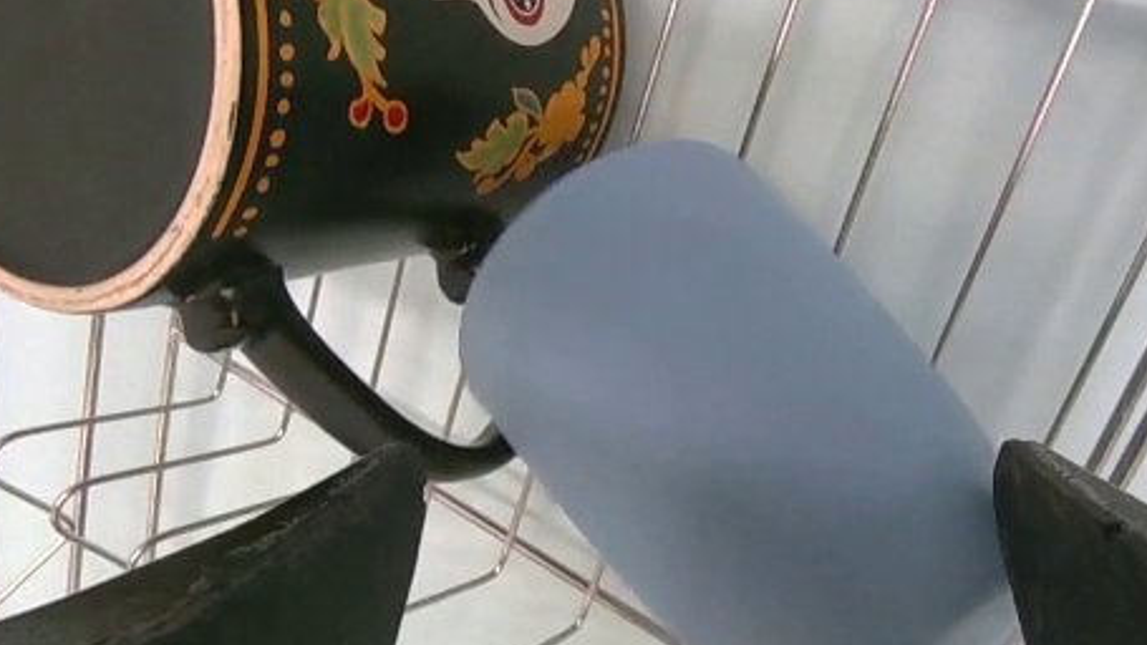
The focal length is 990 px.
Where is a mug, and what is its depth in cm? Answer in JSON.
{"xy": [253, 21], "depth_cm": 14.5}
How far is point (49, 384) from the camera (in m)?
0.396
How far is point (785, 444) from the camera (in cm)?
17.4
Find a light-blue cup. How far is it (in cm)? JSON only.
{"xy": [724, 411], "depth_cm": 17.9}
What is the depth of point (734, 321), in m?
0.182
